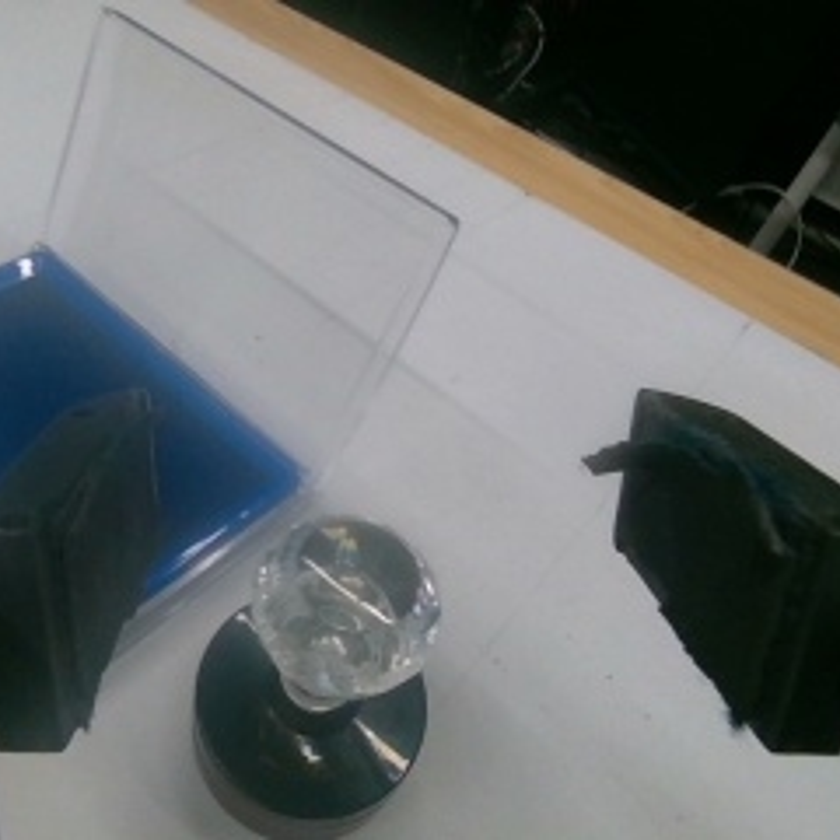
Operator: width of the faceted crystal knob? Use centimetres. Format: JSON
Robot: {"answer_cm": 3.1}
